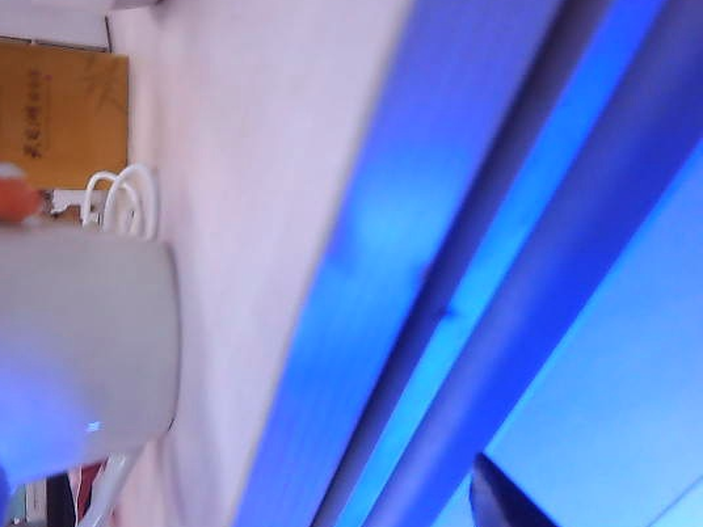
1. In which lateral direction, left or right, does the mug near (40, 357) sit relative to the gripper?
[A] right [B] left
B
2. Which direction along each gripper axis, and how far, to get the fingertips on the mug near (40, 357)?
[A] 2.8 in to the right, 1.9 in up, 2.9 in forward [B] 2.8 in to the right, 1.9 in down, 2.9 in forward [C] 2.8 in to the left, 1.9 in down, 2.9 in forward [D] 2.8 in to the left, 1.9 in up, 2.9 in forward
C
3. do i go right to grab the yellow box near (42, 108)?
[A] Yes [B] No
B
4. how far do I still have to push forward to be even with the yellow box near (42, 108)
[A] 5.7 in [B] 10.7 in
B
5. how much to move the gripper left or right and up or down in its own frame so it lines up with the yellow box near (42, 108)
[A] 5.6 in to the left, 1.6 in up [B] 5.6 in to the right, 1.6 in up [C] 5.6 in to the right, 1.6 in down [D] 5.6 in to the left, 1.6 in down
D
